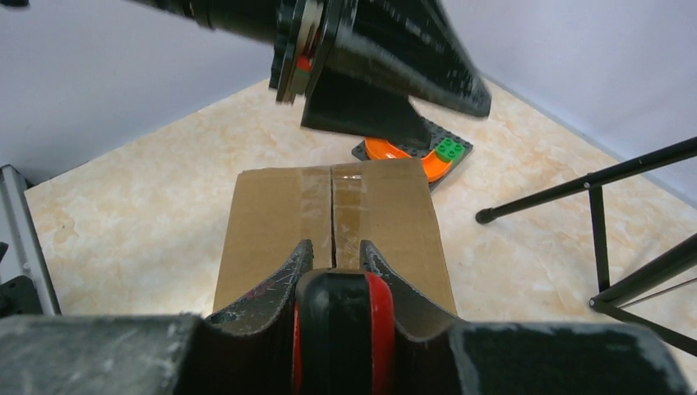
Please identify which of point <443, 162> and point <191, 281> is nearest the camera.
Point <191, 281>.
which one is more distant point <216, 91> or point <662, 69>
Point <216, 91>.
Quick one: point <496, 254> nearer the lens than point <523, 18>? Answer yes or no.
Yes.
Work out how far point <523, 18> is from point <443, 162>.
Approximately 28.3 cm.
